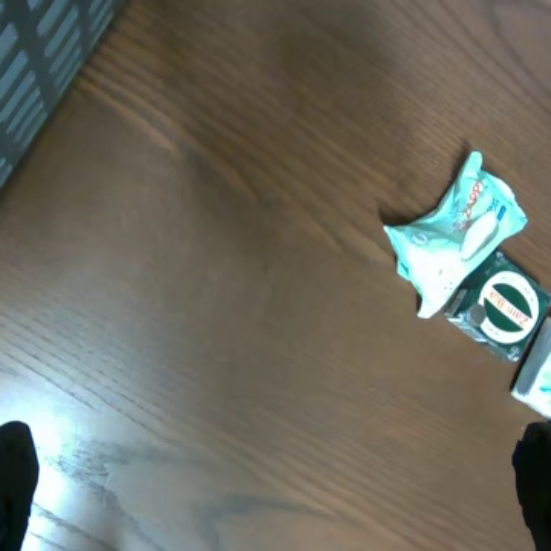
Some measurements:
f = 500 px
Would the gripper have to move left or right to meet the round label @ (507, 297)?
Right

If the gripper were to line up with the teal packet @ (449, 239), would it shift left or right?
Right

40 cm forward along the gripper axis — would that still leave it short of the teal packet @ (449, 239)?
No

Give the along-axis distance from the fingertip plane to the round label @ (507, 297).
266 mm

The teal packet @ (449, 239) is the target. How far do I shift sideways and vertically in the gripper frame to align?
Right: 130 mm / down: 64 mm

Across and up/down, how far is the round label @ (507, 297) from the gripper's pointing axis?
Right: 182 mm / down: 110 mm

